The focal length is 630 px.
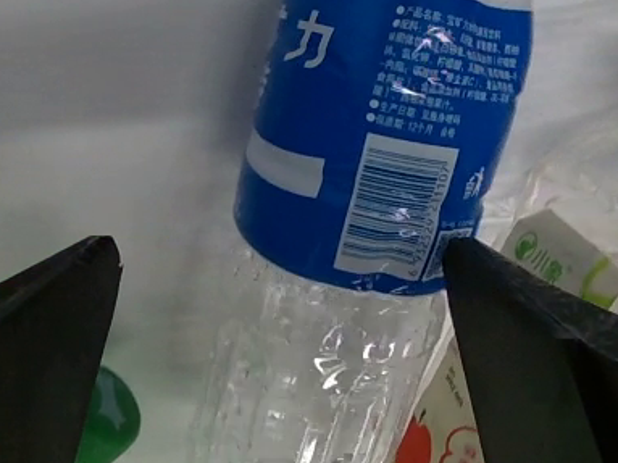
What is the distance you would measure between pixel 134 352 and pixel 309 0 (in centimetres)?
13.9

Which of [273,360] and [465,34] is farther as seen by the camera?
[273,360]

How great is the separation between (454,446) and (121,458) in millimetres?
125

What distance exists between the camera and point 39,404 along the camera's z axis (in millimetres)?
108

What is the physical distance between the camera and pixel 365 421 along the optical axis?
0.800 ft

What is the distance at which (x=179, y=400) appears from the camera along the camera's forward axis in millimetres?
232

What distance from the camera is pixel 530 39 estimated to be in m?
0.145

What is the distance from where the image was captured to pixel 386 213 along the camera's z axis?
14.1 centimetres

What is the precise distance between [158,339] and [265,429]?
5.5 cm

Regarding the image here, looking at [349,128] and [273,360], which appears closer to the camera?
[349,128]

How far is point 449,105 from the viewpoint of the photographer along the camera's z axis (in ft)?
0.442

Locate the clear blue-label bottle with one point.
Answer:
(383, 154)

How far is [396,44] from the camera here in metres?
0.130

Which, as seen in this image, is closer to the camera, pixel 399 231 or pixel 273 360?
pixel 399 231

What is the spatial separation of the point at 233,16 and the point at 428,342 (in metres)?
0.132

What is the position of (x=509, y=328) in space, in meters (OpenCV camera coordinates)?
(0.033, 0.016, 0.105)

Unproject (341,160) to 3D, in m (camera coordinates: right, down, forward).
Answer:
(0.007, -0.016, 0.137)

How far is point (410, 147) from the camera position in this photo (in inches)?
5.35
